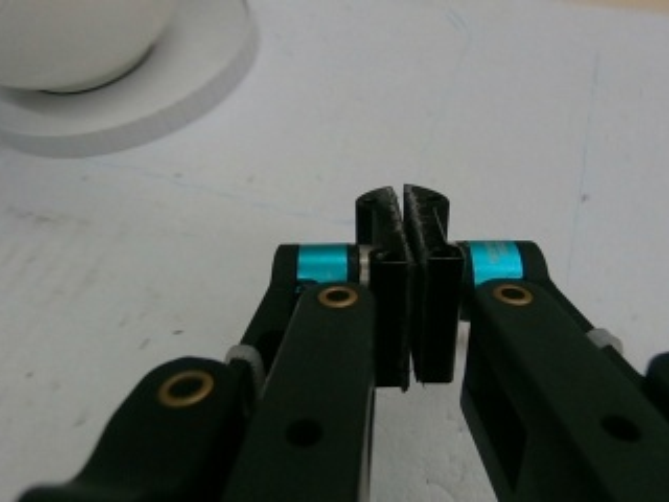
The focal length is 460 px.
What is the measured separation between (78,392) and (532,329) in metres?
0.17

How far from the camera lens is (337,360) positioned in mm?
63

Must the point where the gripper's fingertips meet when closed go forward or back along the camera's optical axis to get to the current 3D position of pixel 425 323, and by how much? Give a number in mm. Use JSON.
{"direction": "back", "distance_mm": 20}

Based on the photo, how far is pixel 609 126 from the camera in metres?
0.20

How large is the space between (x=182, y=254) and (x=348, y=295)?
137 millimetres

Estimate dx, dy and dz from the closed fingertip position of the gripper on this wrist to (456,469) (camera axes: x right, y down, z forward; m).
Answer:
(0.022, 0.059, 0.025)

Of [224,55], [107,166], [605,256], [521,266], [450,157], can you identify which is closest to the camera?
[521,266]

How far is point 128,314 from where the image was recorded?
7.31 inches

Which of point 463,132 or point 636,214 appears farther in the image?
point 463,132

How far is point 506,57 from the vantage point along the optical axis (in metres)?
0.24

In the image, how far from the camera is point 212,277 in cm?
19.0

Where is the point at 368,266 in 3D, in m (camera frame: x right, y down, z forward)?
(0.007, 0.003, 0.091)

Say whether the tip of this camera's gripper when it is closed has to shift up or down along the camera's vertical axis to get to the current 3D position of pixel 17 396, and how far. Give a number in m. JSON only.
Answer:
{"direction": "down", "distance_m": 0.045}

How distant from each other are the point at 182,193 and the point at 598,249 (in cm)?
18.3

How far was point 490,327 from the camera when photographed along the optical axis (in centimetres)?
7.1

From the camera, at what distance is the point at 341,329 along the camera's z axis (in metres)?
0.07

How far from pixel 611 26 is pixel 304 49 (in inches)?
6.91

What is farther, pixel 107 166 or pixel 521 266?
pixel 107 166

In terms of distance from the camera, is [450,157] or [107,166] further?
[107,166]

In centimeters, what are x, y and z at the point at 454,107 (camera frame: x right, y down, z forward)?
(6.1, -7.2, 22.5)

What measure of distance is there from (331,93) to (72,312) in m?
0.16

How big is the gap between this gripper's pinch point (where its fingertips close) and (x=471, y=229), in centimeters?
8.5

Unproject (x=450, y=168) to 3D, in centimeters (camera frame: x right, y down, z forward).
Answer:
(5.3, -3.8, 20.3)

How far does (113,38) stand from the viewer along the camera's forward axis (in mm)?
223

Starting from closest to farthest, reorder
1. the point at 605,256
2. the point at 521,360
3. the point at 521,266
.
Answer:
the point at 521,360, the point at 521,266, the point at 605,256

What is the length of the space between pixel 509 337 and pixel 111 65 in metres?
0.24

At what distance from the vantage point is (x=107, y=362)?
0.574 feet
